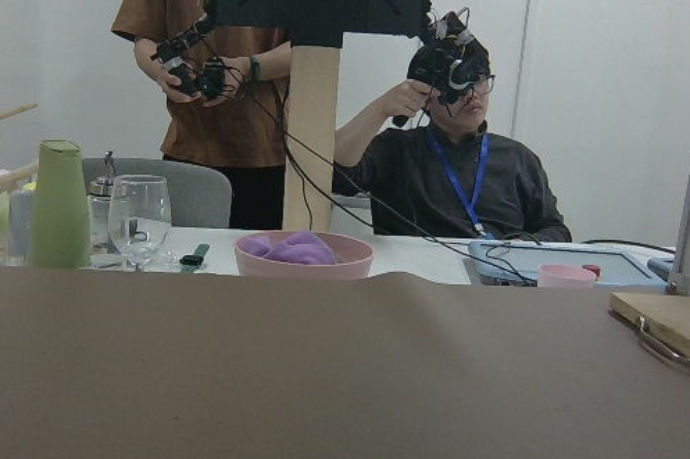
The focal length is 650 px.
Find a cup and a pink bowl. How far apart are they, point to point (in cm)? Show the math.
Cup: pixel (564, 276), depth: about 92.2 cm
Pink bowl: pixel (345, 248), depth: about 96.3 cm
Offset in the image plane: about 31.2 cm
Depth offset = 96.3 - 92.2 = 4.1 cm
Total distance = sqrt(offset in the image plane^2 + depth offset^2) = sqrt(31.2^2 + 4.1^2) = 31.5 cm
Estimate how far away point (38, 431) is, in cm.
39.4
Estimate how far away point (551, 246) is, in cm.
129.1
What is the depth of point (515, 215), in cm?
160.6
